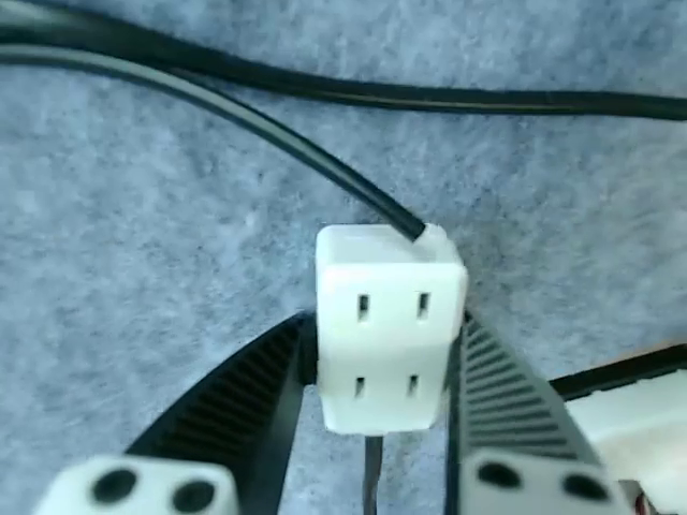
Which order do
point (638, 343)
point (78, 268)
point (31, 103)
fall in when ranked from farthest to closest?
point (638, 343), point (78, 268), point (31, 103)

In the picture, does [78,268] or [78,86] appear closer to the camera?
[78,86]

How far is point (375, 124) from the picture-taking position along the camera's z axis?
105 millimetres

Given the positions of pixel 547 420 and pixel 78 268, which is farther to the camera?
pixel 78 268

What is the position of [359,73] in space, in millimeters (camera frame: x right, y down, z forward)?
(3, -37, 98)

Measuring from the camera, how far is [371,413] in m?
0.119

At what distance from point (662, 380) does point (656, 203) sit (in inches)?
2.79

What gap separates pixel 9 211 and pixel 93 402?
0.203 feet

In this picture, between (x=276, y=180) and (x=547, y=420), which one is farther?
(x=276, y=180)

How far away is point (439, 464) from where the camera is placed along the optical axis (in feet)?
0.593

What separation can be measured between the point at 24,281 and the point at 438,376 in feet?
0.326

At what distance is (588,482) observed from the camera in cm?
7.1

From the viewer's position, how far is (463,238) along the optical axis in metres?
0.125

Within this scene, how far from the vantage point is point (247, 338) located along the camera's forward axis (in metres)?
0.134

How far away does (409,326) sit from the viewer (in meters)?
0.105

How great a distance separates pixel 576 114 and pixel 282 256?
75 mm

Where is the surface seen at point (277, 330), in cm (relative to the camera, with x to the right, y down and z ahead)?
(-1.6, 1.7, 11.5)

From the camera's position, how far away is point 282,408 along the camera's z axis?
0.101 m

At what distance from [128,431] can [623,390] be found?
16.1 cm

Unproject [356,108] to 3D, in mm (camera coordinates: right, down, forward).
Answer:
(3, -32, 103)

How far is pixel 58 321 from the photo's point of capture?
0.121 m

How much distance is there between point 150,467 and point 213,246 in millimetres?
54

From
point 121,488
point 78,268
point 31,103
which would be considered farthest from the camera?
point 78,268
